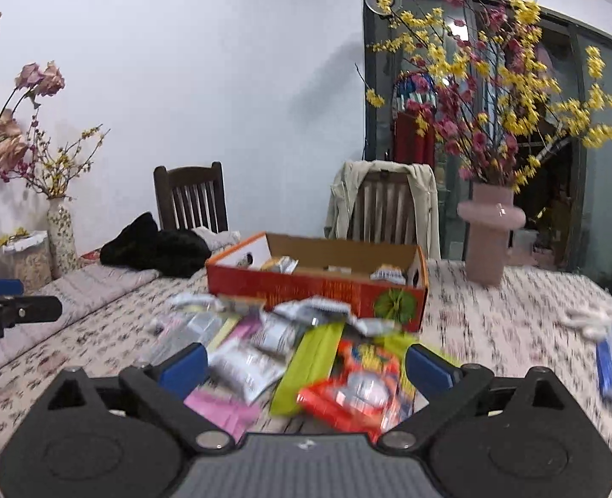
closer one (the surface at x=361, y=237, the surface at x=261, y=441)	surface at x=261, y=441
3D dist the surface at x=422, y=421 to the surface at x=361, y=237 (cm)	148
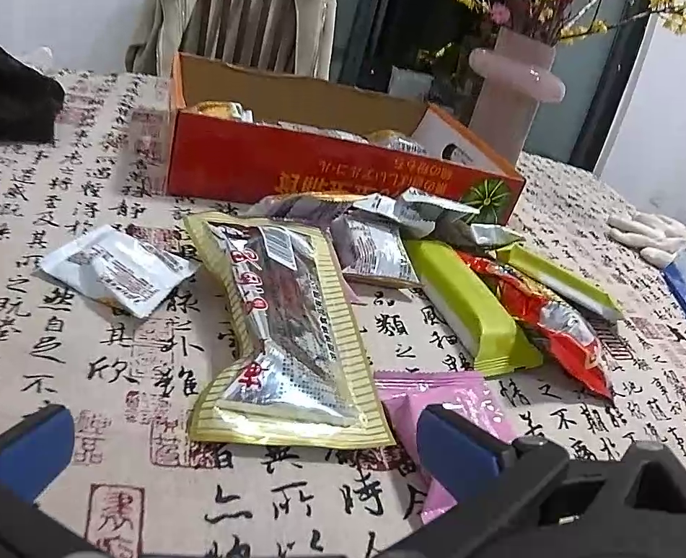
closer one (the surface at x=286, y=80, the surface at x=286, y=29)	surface at x=286, y=80
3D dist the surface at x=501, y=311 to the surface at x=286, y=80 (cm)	39
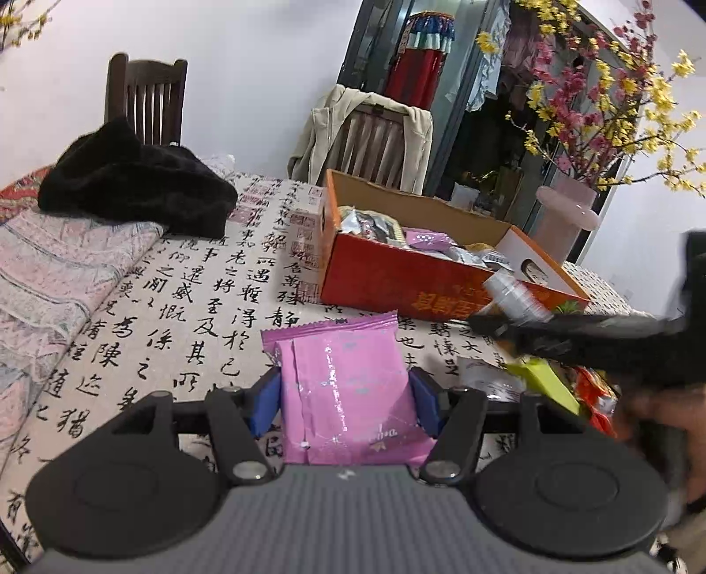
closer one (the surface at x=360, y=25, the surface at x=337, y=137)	surface at x=337, y=137
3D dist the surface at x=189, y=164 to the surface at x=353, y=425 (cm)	41
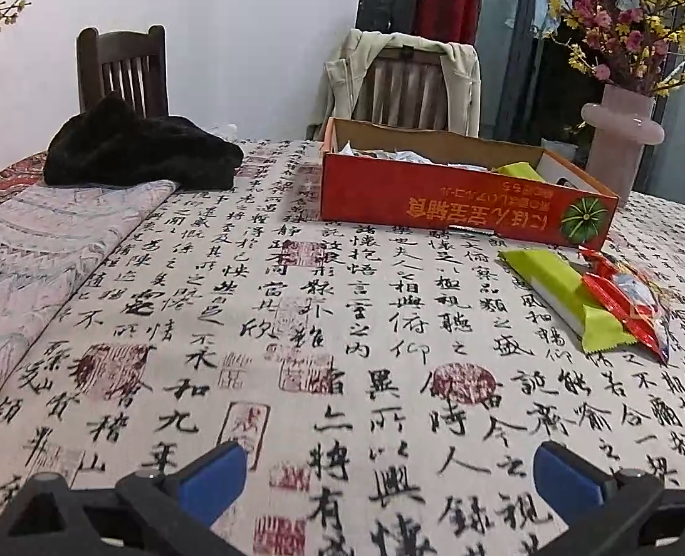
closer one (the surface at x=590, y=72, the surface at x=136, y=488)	surface at x=136, y=488
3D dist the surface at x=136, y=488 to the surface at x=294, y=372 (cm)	18
